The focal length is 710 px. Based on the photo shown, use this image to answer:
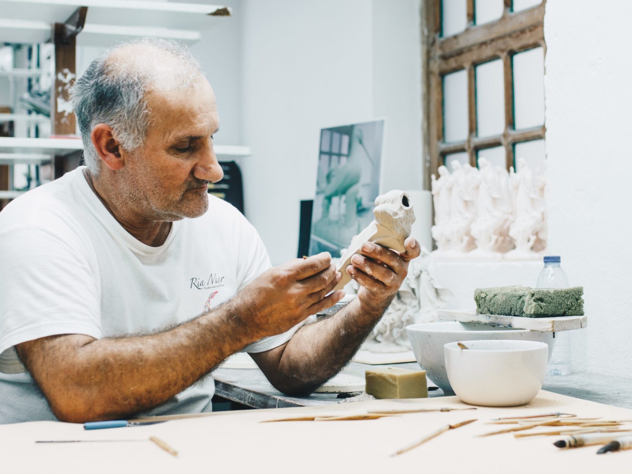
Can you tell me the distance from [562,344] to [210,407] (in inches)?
33.5

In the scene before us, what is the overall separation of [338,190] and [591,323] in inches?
67.0

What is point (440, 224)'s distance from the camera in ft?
8.19

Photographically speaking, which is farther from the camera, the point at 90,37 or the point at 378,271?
the point at 90,37

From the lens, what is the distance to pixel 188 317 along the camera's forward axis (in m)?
1.44

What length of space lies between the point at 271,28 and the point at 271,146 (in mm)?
699

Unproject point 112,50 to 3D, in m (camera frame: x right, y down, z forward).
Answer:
(-0.39, -0.36, 1.36)

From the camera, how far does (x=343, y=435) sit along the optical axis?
0.96m

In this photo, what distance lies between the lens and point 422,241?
287 cm

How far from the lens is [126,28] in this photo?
3.02 metres

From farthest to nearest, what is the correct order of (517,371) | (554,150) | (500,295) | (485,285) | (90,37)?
(90,37), (485,285), (554,150), (500,295), (517,371)

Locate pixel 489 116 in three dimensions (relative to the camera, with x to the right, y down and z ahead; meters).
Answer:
(0.75, -0.52, 3.08)

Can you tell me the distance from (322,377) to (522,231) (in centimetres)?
100

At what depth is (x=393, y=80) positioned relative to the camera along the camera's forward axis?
10.9ft

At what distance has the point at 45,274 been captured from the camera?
1.15 metres

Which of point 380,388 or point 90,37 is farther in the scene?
point 90,37

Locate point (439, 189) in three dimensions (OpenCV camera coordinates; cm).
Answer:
(43, -17, 249)

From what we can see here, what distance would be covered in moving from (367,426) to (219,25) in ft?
13.2

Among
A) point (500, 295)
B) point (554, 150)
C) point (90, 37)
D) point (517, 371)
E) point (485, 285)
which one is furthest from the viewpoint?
point (90, 37)

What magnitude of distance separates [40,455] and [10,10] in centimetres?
236

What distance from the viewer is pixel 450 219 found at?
2.45 metres

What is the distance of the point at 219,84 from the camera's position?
4.62 meters
